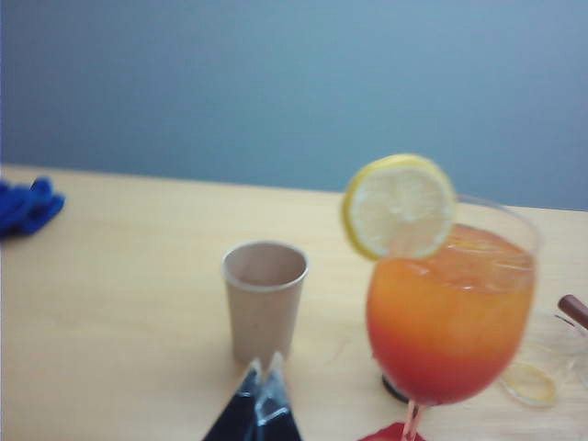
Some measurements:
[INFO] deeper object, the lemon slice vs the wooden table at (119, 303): the wooden table
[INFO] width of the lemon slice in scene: 5 centimetres
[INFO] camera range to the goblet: 18 centimetres
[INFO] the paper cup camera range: 33 centimetres
